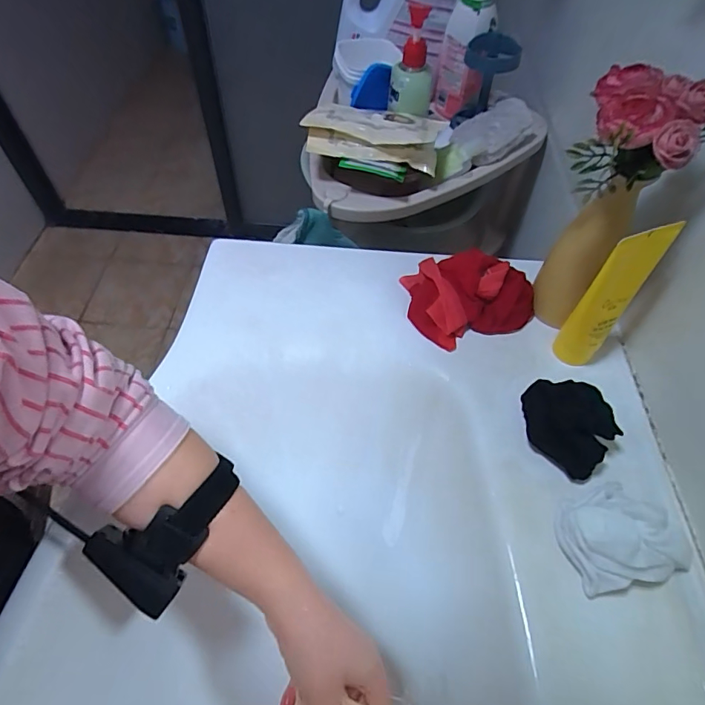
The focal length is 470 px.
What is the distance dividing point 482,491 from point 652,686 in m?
0.166

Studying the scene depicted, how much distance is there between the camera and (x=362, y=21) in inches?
28.46

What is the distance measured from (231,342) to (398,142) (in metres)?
0.319

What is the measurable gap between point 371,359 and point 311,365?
62mm

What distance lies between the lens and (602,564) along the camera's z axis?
33.0cm

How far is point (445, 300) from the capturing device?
1.547ft

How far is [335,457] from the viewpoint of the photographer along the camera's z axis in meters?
0.455

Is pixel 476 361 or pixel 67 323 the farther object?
pixel 476 361

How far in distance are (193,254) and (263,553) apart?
1.666 metres

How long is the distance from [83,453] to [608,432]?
38.5cm

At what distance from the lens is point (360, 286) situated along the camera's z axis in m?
0.519

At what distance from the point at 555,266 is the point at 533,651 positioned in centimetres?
33.6

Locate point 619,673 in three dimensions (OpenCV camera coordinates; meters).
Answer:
(0.188, 0.226, 0.329)

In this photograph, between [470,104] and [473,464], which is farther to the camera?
[470,104]

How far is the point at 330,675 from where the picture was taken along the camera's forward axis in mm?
313

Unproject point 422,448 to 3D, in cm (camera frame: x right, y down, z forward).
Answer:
(6.6, 9.0, 44.0)

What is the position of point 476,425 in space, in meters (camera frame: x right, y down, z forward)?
(0.114, 0.067, 0.431)

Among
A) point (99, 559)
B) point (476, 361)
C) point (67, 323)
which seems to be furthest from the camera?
point (476, 361)

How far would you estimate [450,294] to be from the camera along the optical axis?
0.472 metres

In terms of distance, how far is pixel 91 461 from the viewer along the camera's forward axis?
279 mm

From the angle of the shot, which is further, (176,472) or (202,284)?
(202,284)

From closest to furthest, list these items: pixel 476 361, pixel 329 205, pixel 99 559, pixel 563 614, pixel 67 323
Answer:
pixel 67 323, pixel 99 559, pixel 563 614, pixel 476 361, pixel 329 205

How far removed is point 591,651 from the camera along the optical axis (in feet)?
1.119
